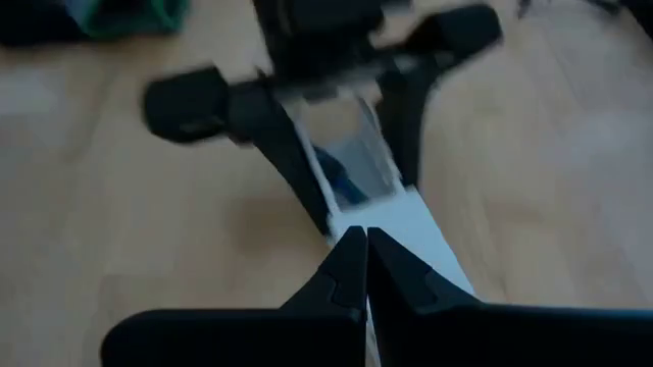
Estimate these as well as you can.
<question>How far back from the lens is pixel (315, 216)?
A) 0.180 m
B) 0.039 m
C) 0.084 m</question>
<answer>A</answer>
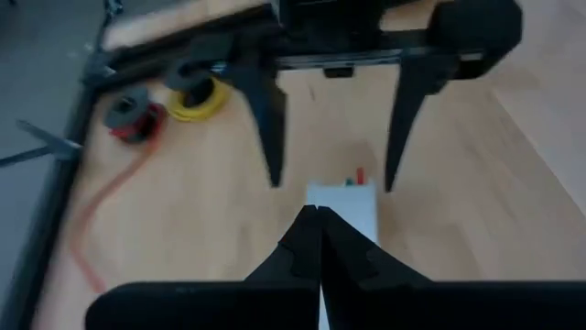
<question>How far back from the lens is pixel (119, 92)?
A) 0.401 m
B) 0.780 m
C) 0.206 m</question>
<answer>A</answer>
